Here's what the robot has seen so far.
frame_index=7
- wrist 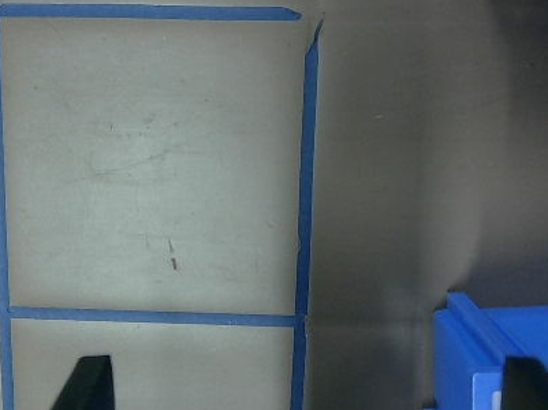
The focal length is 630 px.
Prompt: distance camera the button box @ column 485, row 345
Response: Estimated at 42.2 centimetres.

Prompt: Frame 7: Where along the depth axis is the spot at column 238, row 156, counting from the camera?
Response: 48.0 centimetres.

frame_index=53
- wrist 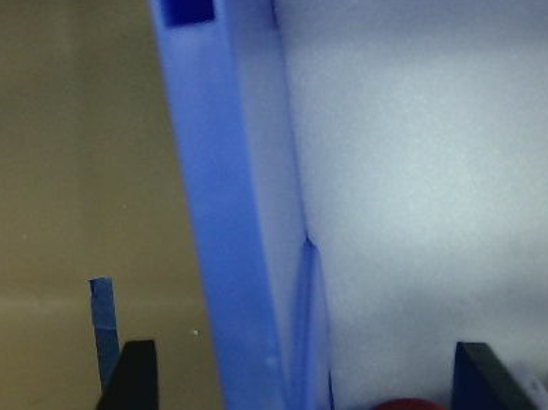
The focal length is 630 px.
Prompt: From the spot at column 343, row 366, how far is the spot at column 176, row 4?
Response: Somewhere around 16.2 centimetres.

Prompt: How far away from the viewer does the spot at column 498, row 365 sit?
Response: It's roughly 13.6 centimetres from the lens.

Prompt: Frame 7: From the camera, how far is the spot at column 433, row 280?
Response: Estimated at 50.2 centimetres.

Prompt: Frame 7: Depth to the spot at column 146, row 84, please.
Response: The spot at column 146, row 84 sits about 46.8 centimetres away.

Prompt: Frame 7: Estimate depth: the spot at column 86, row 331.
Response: The depth is 51.1 centimetres.

